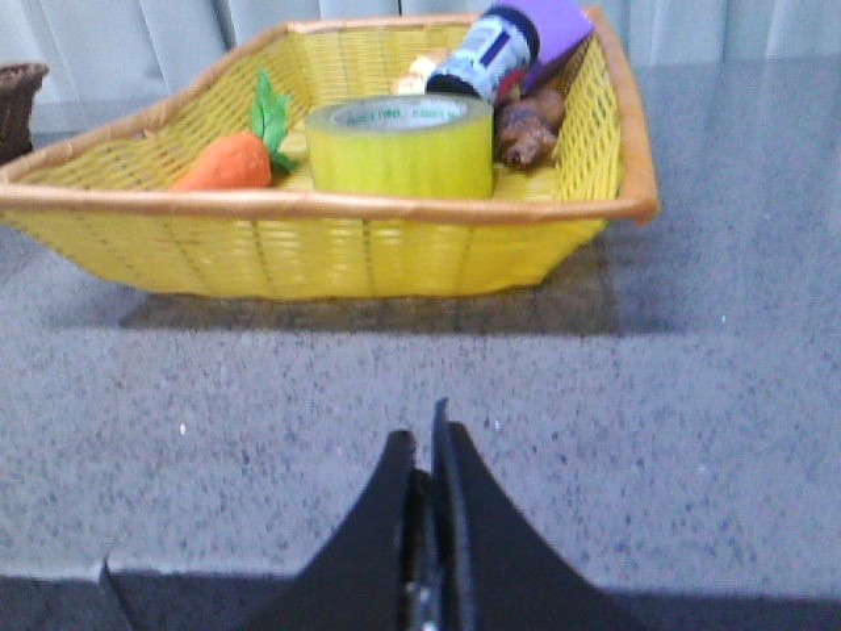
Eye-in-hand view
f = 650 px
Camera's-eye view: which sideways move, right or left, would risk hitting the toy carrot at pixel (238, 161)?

Left.

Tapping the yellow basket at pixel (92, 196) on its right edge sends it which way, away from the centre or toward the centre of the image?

Away from the centre.

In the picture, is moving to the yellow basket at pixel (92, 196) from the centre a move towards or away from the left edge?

Towards.

